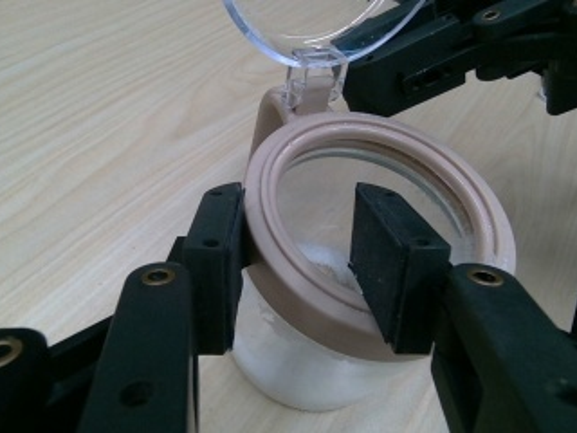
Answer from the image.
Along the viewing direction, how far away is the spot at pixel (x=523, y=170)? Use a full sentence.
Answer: From the lens, the spot at pixel (x=523, y=170) is about 28.8 centimeters away.
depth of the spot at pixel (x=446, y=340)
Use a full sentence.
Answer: The camera sees the spot at pixel (x=446, y=340) at a depth of 7.3 centimeters.
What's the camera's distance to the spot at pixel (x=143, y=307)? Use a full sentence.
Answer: The estimated depth of the spot at pixel (x=143, y=307) from the camera is 6.3 centimeters.
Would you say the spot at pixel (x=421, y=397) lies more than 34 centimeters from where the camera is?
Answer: no
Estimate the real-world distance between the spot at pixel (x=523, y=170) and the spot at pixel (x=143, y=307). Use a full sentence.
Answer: The distance from the spot at pixel (x=523, y=170) to the spot at pixel (x=143, y=307) is 30.0 centimeters.
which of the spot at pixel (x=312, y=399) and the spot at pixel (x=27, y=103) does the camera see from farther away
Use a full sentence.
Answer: Given the spot at pixel (x=312, y=399) and the spot at pixel (x=27, y=103), the farther one from the lens is the spot at pixel (x=27, y=103).
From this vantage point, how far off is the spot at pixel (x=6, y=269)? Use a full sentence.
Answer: The range from the camera to the spot at pixel (x=6, y=269) is 17.3 centimeters.
